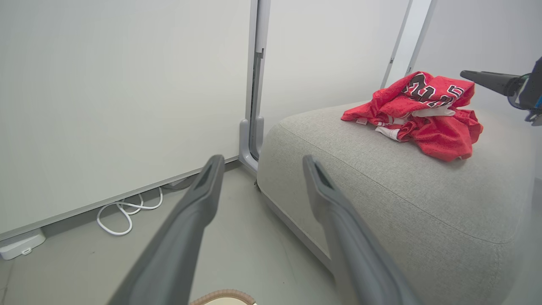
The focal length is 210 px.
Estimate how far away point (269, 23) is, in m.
0.700
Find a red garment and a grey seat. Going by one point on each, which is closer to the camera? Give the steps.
Red garment: at (445, 134), depth ≈ 39.8 cm
Grey seat: at (443, 210), depth ≈ 30.9 cm
Compare the depths: 30.9 < 39.8
Closer: grey seat
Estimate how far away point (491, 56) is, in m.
0.953
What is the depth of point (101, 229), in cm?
60.0
